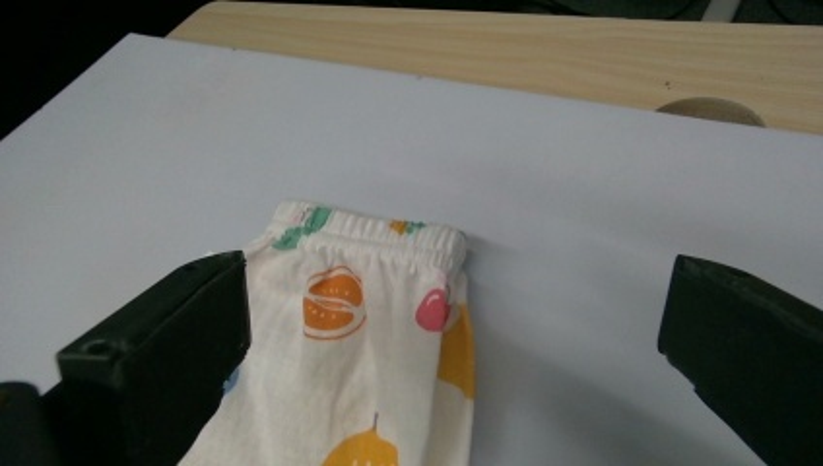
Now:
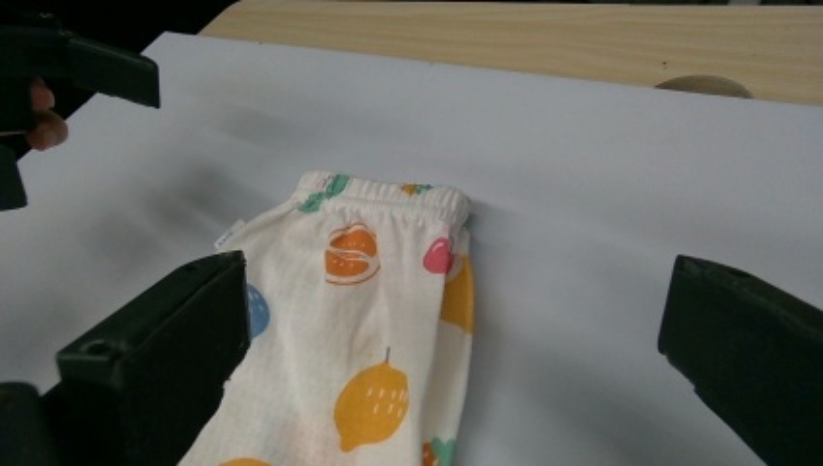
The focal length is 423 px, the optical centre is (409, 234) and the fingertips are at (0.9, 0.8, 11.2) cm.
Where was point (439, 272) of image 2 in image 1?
[435, 330]
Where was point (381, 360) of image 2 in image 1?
[368, 427]
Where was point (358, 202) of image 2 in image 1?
[340, 241]
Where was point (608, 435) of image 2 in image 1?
out of view
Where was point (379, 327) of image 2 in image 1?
[365, 388]
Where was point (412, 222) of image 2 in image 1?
[403, 267]
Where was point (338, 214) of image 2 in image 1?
[318, 254]
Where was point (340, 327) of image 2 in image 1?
[321, 389]
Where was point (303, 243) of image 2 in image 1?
[279, 285]
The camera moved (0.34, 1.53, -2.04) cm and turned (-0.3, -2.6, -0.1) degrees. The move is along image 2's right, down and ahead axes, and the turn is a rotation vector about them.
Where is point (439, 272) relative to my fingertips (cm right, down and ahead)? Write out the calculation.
Match in image 1: (435, 330)
Lens distortion: small
Without the rotation = (435, 330) rotated by (0.3, 2.6, 0.1) degrees = (454, 328)
Disparity in y = 328 − 272 = 56 px
Pixels from centre = 328 − 234 = 94 px
Depth = (focal length × move down − pixels from centre × move ahead) ÷ disparity = (423 × 1.53 − 94 × (-2.04)) ÷ 56 = (647.19 − (-191.76)) ÷ 56 = 838.95 ÷ 56 = 15.0 cm
Right of the camera = (x − centre x) × depth ÷ focal length = (439 − 409) × 15.0 ÷ 423 = 1.1 cm
Down from the camera = (y − centre y) × depth ÷ focal length = (272 − 234) × 15.0 ÷ 423 = 1.3 cm
From the fingertips = (right, down, depth) − fingertips = (1.1, 1.3, 15.0) − (0.9, 0.8, 11.2) = (0.2, 0.5, 3.8) cm
If I closed now, would that point be between the fingertips? no
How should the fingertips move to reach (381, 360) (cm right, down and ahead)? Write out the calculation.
Match in image 1: (368, 427)
Lens distortion: small
Without the rotation = (368, 427) rotated by (0.3, 2.6, 0.1) degrees = (387, 424)
Disparity in y = 424 − 360 = 64 px
Pixels from centre = 424 − 234 = 190 px
Depth = (focal length × move down − pixels from centre × move ahead) ÷ disparity = (423 × 1.53 − 190 × (-2.04)) ÷ 64 = (647.19 − (-387.6)) ÷ 64 = 1034.79 ÷ 64 = 16.2 cm
Right of the camera = (x − centre x) × depth ÷ focal length = (381 − 409) × 16.2 ÷ 423 = -1.1 cm
Down from the camera = (y − centre y) × depth ÷ focal length = (360 − 234) × 16.2 ÷ 423 = 4.8 cm
From the fingertips = (right, down, depth) − fingertips = (-1.1, 4.8, 16.2) − (0.9, 0.8, 11.2) = (-2.0, 4.0, 5.0) cm
If I closed now, would that point be between the fingertips? no
